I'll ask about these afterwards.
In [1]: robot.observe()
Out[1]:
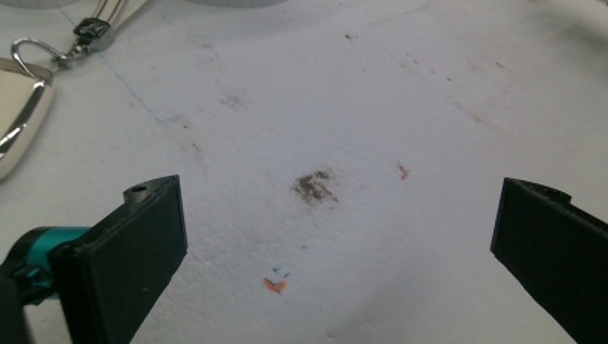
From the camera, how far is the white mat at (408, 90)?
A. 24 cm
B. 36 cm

A

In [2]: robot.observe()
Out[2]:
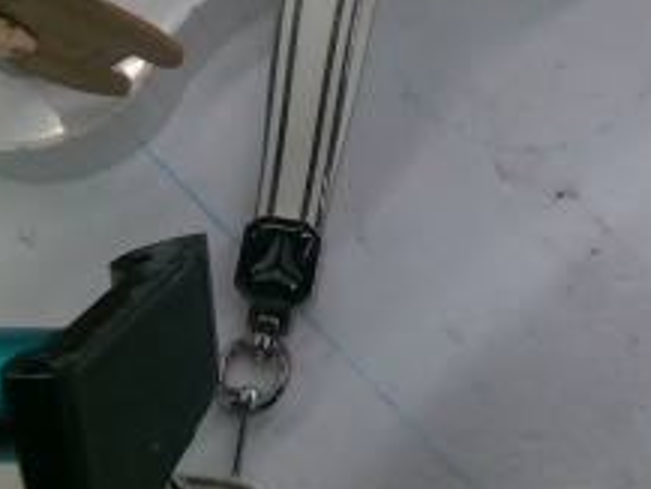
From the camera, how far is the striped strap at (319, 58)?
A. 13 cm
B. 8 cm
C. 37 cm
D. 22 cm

A

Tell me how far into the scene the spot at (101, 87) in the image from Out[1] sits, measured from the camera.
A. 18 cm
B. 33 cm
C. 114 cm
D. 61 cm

A

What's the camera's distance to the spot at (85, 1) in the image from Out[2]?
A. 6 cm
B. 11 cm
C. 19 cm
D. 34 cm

B

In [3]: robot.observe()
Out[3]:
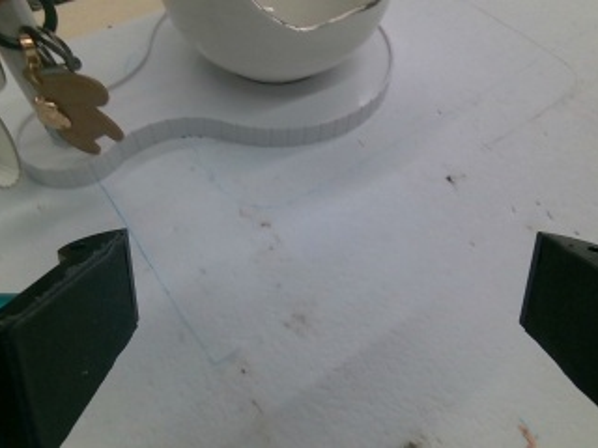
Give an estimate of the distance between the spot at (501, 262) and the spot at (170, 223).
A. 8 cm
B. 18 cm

B

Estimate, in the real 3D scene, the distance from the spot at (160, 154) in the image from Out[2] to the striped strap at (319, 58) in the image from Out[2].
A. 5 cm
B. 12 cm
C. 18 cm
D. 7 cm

A

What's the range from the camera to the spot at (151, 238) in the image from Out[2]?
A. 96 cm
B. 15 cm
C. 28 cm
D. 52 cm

B

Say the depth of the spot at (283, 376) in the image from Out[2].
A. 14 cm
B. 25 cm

A

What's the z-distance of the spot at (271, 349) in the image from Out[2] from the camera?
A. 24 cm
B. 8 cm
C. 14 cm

C

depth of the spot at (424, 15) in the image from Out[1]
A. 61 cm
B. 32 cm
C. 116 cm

B

